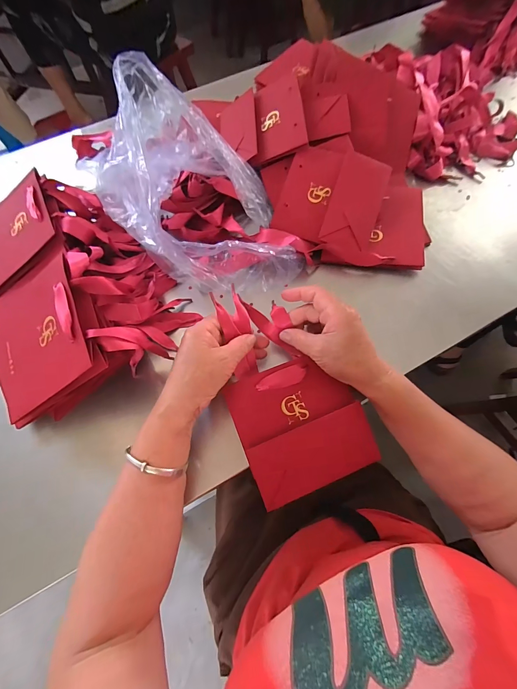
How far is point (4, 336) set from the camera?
35.5cm

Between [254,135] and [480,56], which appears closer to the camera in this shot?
[254,135]

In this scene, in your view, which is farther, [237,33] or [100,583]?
[237,33]

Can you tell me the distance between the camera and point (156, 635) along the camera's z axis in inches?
10.75

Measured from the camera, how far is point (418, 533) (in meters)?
0.39

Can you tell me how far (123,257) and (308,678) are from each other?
19.16 inches

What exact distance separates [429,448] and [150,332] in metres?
0.35

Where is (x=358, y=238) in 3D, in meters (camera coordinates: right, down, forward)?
(0.141, -0.150, 0.421)

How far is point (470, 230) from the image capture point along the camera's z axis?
45.1 cm

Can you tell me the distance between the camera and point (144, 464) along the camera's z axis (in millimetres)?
266

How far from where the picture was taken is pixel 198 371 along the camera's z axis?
0.28 m

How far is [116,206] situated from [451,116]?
1.905ft

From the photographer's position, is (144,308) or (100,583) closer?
(100,583)

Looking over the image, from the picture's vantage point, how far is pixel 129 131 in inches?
14.04

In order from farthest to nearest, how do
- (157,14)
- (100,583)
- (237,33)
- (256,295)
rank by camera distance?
(237,33), (157,14), (256,295), (100,583)

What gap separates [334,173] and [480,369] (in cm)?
119.6

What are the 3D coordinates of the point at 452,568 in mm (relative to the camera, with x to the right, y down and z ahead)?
(153, 177, 236)

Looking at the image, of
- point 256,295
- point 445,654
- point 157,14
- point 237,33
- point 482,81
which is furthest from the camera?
point 237,33

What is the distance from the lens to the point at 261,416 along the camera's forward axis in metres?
0.33

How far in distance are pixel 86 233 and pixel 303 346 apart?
1.035 ft

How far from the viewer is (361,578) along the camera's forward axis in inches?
10.08

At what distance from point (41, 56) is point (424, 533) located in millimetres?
1955

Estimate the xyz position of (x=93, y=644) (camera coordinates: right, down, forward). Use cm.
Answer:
(-13.0, 23.7, 23.5)
